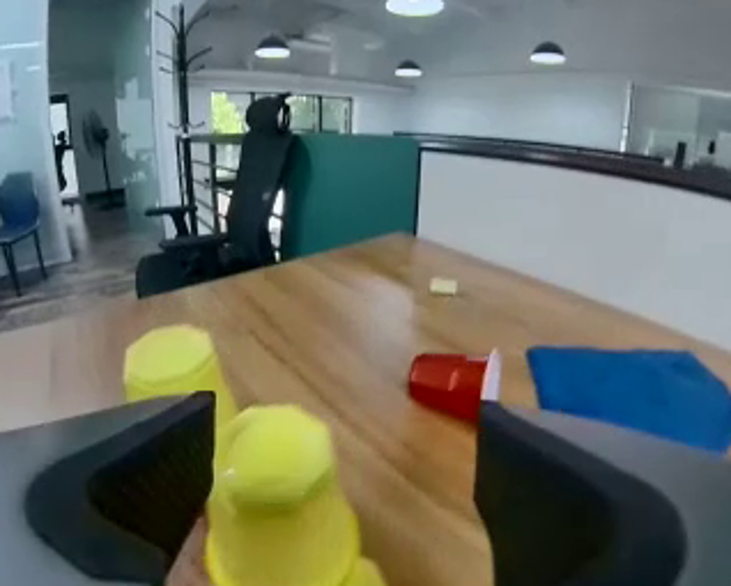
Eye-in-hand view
How far away does the spot at (141, 86) sit from the point where this was shot (feet)? Just the number. 8
Range to the spot at (86, 97) (feet)? Just the number. 11
How much distance lies between the spot at (329, 338) and the spot at (86, 97), point to point (feet)? Just the number. 18
Give me the range from the camera to the spot at (74, 122). (Unit: feet) Just the number. 11
